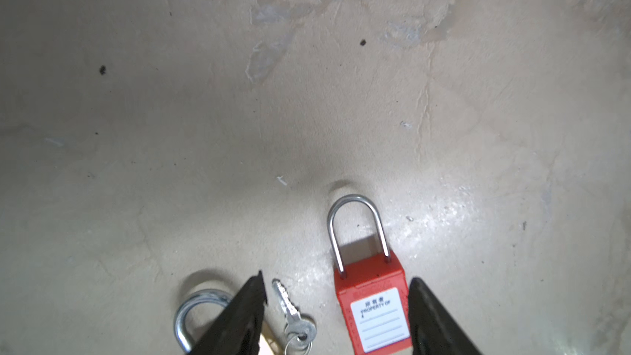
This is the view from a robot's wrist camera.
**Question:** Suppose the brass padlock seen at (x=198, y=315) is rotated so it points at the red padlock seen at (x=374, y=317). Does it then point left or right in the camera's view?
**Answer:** Right.

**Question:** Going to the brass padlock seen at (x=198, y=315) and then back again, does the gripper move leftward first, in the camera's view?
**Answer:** Yes.

